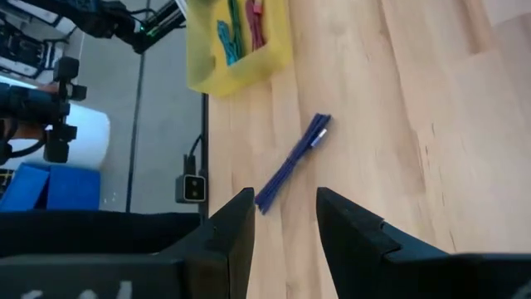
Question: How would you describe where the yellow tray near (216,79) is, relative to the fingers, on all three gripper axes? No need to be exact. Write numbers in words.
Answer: left three inches / up zero inches / forward fourteen inches

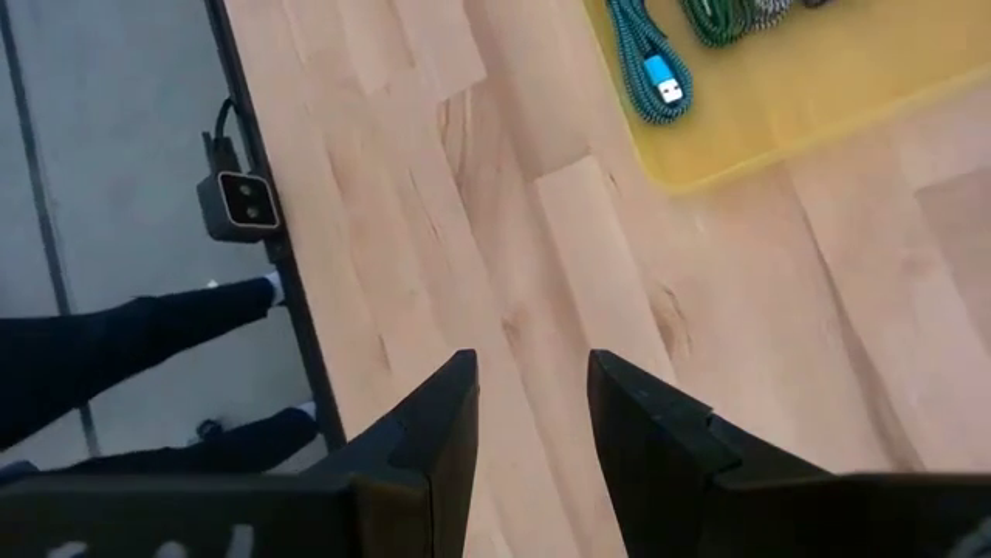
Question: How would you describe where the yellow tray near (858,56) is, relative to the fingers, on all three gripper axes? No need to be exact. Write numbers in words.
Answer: right seven inches / up three inches / forward seven inches

